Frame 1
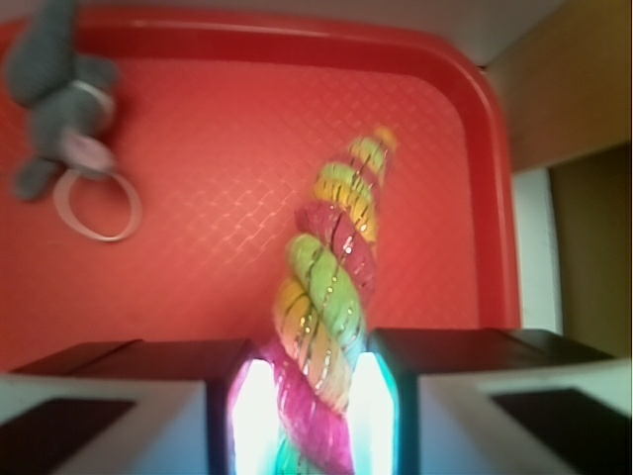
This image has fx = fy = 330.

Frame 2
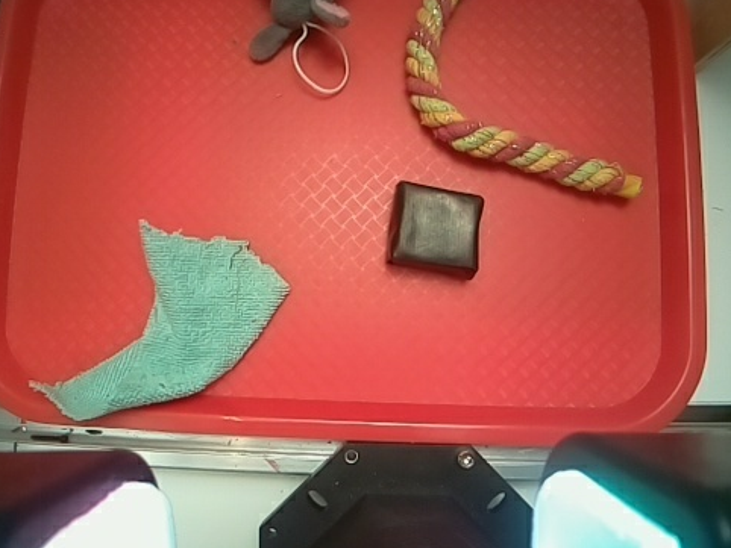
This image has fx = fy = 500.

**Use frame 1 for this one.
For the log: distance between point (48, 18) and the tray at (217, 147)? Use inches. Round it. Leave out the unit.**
3

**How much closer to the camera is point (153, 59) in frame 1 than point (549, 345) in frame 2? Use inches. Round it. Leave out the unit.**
5

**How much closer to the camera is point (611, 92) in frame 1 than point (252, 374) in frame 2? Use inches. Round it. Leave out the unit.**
6

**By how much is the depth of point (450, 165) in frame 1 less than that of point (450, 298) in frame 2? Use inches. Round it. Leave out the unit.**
4

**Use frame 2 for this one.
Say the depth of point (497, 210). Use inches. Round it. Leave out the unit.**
11

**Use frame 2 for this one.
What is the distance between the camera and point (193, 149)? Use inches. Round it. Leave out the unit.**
11

